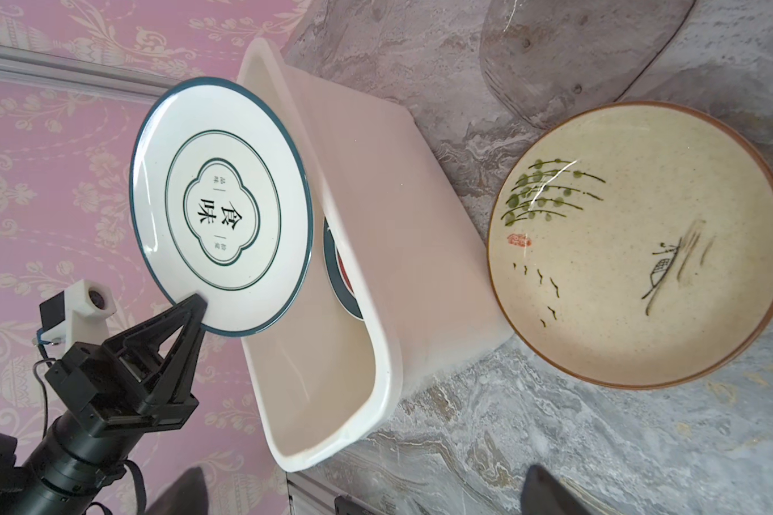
how far left-right is the white plate @ column 220, row 187 relative to the hand
Report lengths in centimetres. Roughly is fine. Say it as you would aloud.
=> Left: eleven centimetres
If the gripper moves 50 centimetres in the direction it points, is it still short of the white plate @ column 220, row 187, or not? Write 1 for yes and 0 for no.
=> 0
